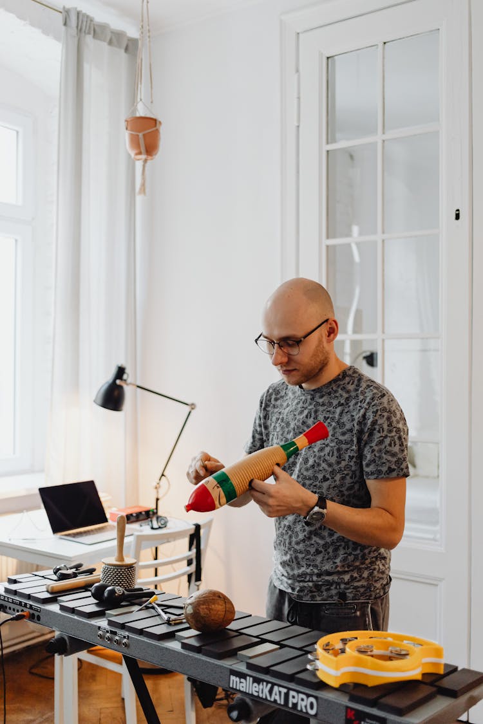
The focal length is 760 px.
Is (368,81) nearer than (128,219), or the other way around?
(368,81)

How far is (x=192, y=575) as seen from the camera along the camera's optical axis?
3061mm

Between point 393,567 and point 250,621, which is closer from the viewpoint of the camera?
point 250,621

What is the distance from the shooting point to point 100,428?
12.2 feet

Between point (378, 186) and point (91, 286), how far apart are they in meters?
1.47

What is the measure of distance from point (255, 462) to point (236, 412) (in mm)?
1979

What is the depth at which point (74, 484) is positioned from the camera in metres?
3.18

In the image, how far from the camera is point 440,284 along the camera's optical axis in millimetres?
3043

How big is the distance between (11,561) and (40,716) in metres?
0.73

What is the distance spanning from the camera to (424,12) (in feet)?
9.94

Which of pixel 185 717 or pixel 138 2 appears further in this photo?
pixel 138 2

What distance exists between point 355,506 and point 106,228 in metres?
2.38

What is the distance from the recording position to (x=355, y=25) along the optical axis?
3.22 metres

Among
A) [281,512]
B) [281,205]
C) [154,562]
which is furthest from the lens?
[281,205]

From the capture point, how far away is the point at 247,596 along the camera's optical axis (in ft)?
11.7

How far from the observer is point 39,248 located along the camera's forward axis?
4039 mm

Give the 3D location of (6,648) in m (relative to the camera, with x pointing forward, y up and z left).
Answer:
(3.45, -1.30, 1.07)

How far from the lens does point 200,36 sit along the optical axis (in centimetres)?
378

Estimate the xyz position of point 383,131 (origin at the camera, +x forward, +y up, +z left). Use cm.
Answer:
(318, 97, -60)

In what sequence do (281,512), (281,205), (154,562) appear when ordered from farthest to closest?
1. (281,205)
2. (154,562)
3. (281,512)

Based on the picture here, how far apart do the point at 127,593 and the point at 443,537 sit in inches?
62.0

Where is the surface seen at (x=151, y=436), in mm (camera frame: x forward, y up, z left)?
(3947, -386, 472)

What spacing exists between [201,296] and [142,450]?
88cm
